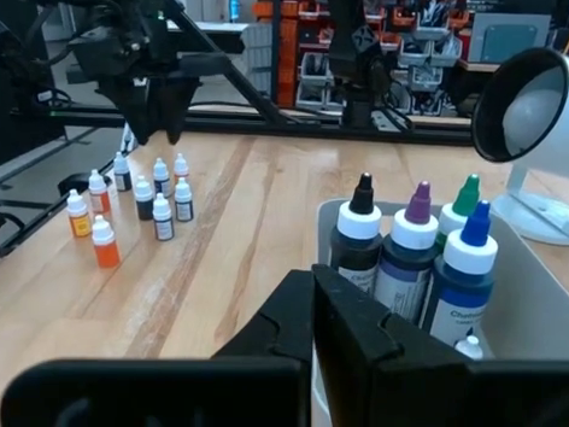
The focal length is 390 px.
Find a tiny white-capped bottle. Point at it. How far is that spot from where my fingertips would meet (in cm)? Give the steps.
Where the fingertips would meet: at (311, 278), depth: about 10.9 cm
Tiny white-capped bottle: at (183, 197), depth: about 41.4 cm
Forward = object depth - fingertip depth = 41.4 - 10.9 = 30.5 cm
Right of the fingertips: about -10.6 cm
Down from the fingertips: about -3.4 cm
Total distance = sqrt(forward^2 + right^2 + down^2) = sqrt(30.5^2 + (-10.6)^2 + (-3.4)^2) = 32.5 cm
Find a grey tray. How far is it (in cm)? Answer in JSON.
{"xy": [538, 326], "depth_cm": 23.1}
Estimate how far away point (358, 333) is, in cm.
6.7
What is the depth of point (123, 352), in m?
0.271
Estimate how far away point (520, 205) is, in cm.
45.3
